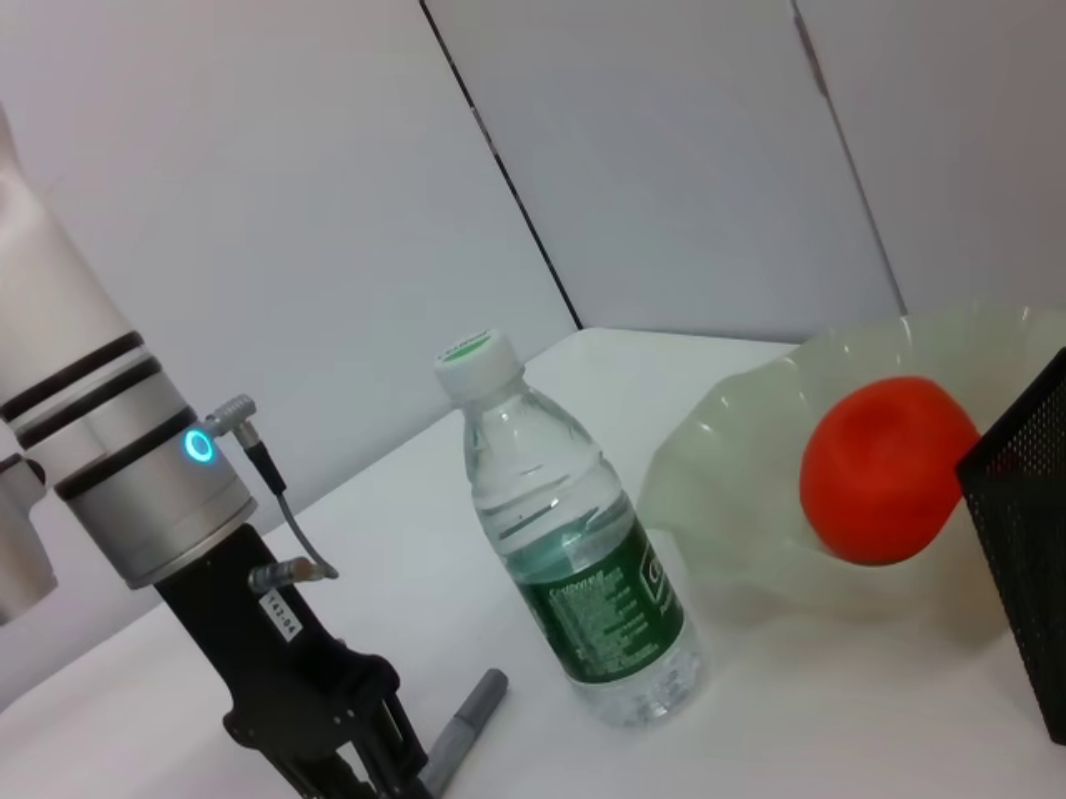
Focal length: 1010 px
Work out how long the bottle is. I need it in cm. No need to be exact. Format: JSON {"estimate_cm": 18}
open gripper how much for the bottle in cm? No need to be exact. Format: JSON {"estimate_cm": 6}
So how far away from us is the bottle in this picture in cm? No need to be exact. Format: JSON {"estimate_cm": 40}
